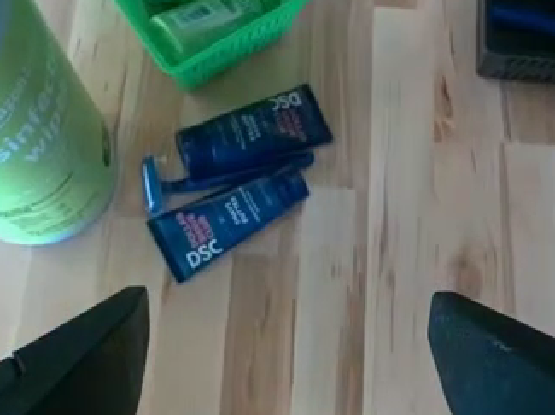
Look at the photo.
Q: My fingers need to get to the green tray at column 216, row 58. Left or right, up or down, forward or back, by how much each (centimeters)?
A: 3 centimeters left, 4 centimeters up and 29 centimeters forward to get there.
